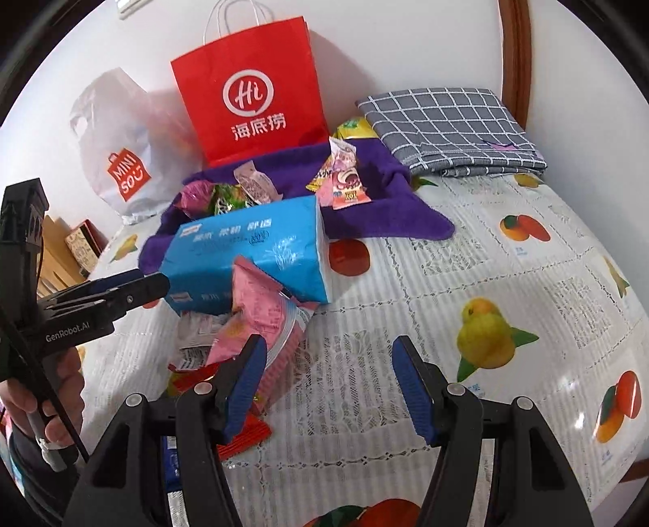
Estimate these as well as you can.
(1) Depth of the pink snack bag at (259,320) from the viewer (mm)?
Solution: 160 mm.
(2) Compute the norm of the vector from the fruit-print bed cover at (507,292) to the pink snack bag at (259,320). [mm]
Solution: 212 mm.
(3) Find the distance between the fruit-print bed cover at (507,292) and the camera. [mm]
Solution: 188 mm.
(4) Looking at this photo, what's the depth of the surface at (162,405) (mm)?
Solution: 64 mm.
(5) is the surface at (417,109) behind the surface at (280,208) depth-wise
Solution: Yes.
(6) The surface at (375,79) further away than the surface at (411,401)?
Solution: Yes.
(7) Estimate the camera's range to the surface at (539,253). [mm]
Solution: 208 mm.
